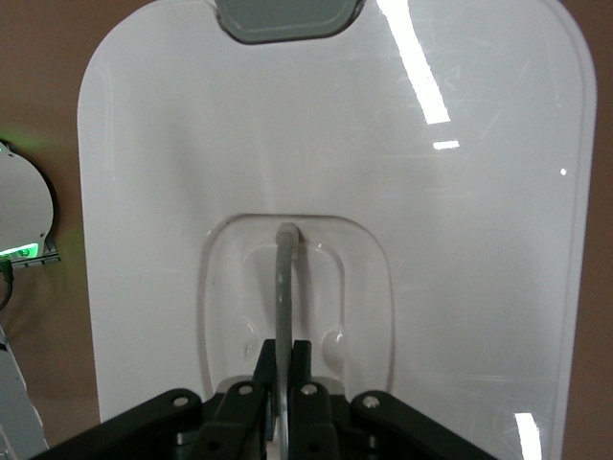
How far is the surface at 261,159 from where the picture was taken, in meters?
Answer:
0.167m
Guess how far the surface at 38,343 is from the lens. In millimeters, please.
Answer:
662mm
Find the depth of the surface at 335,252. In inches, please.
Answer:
6.7in
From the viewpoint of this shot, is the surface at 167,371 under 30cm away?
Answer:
Yes
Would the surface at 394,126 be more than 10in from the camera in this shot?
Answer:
No
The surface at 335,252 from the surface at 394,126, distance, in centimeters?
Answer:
6.0cm
